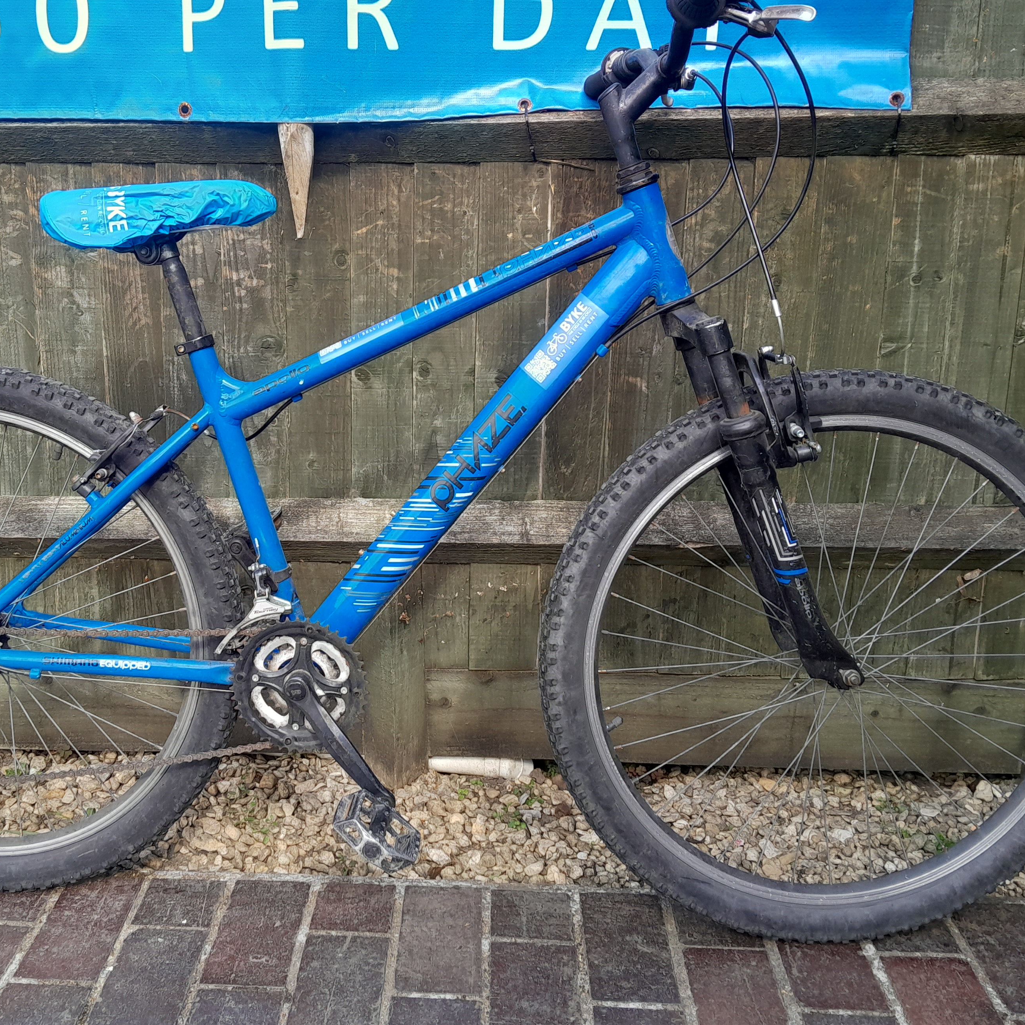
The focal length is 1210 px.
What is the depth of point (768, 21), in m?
1.135
